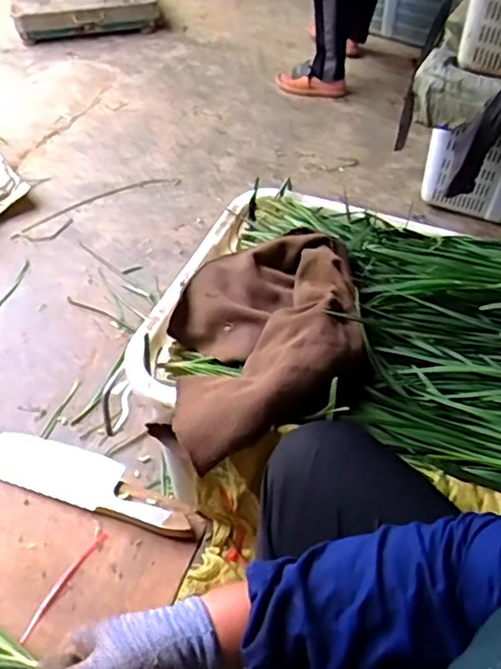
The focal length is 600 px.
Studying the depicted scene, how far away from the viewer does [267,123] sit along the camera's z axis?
191.8 cm

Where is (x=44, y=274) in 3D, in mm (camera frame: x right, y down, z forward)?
(-474, -137, 1401)

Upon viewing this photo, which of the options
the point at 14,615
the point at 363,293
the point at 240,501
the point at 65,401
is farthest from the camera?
the point at 65,401

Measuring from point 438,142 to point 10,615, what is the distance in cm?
133.6

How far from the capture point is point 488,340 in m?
0.801

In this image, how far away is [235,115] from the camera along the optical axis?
1959mm

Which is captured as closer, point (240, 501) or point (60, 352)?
point (240, 501)

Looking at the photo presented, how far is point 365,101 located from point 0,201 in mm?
1259

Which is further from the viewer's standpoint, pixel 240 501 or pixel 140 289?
pixel 140 289

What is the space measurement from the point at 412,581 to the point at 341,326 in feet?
1.256

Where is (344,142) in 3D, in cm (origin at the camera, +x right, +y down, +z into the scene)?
(29.7, -60.5, 192.8)

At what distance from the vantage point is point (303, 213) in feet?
3.136

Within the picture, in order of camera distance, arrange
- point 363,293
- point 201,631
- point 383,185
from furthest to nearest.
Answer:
1. point 383,185
2. point 363,293
3. point 201,631

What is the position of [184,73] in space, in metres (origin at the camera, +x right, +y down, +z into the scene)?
(-0.229, -0.899, 2.116)

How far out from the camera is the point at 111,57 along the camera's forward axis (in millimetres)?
2207

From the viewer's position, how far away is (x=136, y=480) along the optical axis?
3.474 feet

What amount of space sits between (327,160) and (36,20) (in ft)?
4.192

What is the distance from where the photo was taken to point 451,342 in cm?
80.5

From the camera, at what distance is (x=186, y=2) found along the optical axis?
2560 millimetres

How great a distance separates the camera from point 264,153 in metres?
1.791

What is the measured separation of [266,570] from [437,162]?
52.19 inches

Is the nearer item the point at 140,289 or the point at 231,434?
the point at 231,434
